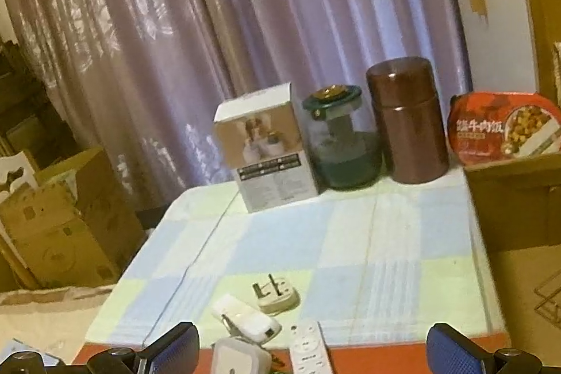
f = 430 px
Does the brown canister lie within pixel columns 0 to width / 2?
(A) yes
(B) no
B
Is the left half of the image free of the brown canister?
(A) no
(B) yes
B
